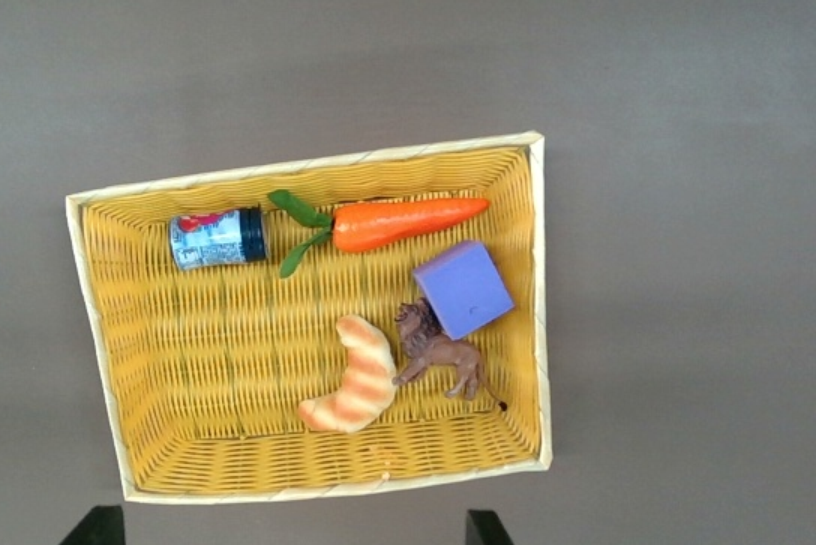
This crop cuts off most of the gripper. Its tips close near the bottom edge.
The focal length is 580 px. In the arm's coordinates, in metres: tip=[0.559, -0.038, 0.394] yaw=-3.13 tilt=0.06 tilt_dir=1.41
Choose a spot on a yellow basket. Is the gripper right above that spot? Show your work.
Yellow basket: pixel (210, 353)
Going straight down, the gripper lands at: (328, 301)
Gap right in the image ≈ -0.114 m
Gap up in the image ≈ -0.049 m
Image right, in the arm's axes = (cos(yaw), sin(yaw)) = (cos(-3.13), sin(-3.13)) = (-1.000, -0.012)
Image up, in the arm's axes = (-sin(yaw), cos(yaw)) = (0.012, -1.000)
Move = gap right × image right + gap up × image up = -0.114 × (-1.000, -0.012) + (-0.049) × (0.012, -1.000) = (0.113, 0.050) m
New position = tip + move = (0.559, -0.038) + (0.113, 0.050) = (0.672, 0.012) m
Distance to move = √(0.113² + 0.050²) = 0.124 m
Lined up (within 0.02 m)? 0.124 ≥ 0.02, so no
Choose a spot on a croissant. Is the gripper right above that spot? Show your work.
Croissant: pixel (368, 391)
Going straight down, the gripper lands at: (328, 301)
Gap right in the image ≈ 0.035 m
Gap up in the image ≈ -0.077 m
Image right, in the arm's axes = (cos(yaw), sin(yaw)) = (cos(-3.13), sin(-3.13)) = (-1.000, -0.012)
Image up, in the arm's axes = (-sin(yaw), cos(yaw)) = (0.012, -1.000)
Move = gap right × image right + gap up × image up = 0.035 × (-1.000, -0.012) + (-0.077) × (0.012, -1.000) = (-0.036, 0.077) m
New position = tip + move = (0.559, -0.038) + (-0.036, 0.077) = (0.523, 0.039) m
Distance to move = √((-0.036)² + 0.077²) = 0.085 m
Lined up (within 0.02 m)? 0.085 ≥ 0.02, so no
